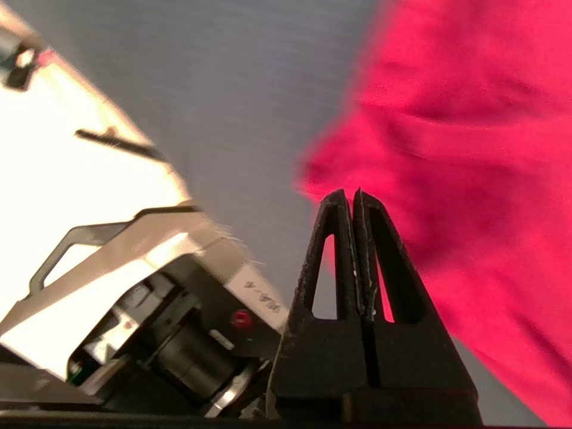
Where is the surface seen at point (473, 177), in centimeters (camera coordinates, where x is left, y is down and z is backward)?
(-9.1, -1.8, -18.0)

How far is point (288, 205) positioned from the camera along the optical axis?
0.746 ft

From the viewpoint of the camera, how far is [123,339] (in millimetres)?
728

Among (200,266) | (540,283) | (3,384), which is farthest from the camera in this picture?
(200,266)

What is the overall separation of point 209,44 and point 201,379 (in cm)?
63.7

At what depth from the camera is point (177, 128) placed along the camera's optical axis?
24.4 cm

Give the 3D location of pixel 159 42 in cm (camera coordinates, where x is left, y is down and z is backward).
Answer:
(7.4, -10.1, -23.2)

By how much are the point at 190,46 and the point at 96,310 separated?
1.918 ft

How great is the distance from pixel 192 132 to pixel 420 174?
0.453ft

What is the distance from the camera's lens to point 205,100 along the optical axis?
232 mm

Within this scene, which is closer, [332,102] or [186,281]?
[332,102]

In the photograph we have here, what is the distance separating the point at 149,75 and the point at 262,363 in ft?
1.86

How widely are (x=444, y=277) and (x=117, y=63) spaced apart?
0.761 ft

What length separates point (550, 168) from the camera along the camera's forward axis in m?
0.17

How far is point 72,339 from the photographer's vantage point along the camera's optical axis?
0.70 meters

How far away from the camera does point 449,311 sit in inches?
8.19

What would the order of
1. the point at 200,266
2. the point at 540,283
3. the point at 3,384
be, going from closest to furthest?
the point at 540,283, the point at 3,384, the point at 200,266

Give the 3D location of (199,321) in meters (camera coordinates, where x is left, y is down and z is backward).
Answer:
(0.153, 0.191, -0.699)

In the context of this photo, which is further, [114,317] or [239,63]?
[114,317]

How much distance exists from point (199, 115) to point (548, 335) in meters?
0.23

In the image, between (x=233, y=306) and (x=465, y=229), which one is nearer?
(x=465, y=229)

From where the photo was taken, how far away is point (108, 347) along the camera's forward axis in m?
0.74

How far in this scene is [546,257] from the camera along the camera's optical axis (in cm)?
18.0
